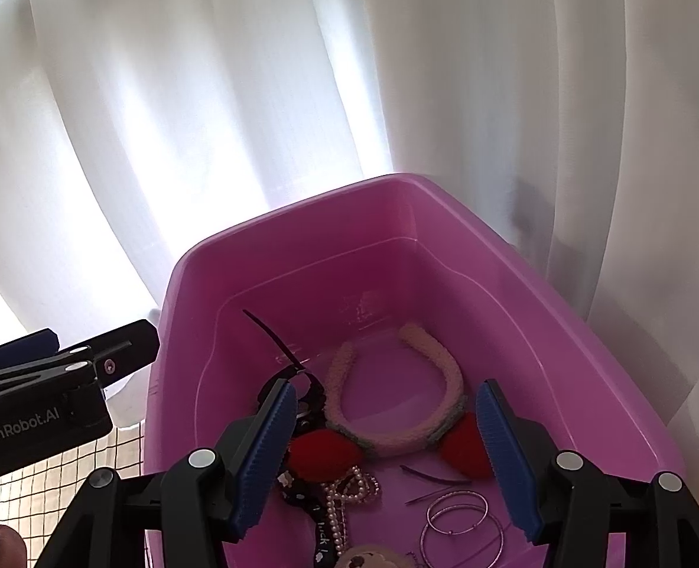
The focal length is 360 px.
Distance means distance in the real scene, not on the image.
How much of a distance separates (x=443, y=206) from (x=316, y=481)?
258 mm

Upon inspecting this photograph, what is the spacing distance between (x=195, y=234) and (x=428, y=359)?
287mm

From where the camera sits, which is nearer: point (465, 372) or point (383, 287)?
point (465, 372)

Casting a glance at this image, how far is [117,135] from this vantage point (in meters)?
0.26

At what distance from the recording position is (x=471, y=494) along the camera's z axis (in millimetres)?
259

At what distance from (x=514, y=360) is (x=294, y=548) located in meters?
0.24

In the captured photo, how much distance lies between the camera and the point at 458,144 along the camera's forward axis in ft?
1.01

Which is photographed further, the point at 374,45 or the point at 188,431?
the point at 374,45

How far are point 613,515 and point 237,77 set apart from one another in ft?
1.24

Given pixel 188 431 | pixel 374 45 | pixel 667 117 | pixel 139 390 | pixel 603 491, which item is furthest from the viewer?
pixel 139 390

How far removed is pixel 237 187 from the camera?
35.5cm

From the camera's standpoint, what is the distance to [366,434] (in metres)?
0.30

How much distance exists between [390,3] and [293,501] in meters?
0.43

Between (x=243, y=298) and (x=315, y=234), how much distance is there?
0.312 feet

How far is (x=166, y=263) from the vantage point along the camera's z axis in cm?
33.7

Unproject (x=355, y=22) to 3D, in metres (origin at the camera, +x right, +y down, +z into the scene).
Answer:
(-0.001, -0.247, 0.278)

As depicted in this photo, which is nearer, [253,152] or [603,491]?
[603,491]

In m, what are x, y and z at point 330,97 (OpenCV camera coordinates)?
(-0.022, -0.181, 0.319)

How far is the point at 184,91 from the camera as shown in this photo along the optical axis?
28.1cm

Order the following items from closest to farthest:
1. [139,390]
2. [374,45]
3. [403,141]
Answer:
[374,45], [403,141], [139,390]

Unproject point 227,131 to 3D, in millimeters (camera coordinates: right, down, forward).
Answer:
(-120, -148, 318)

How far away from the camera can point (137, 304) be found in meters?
0.37

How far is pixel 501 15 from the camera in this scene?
0.22 m
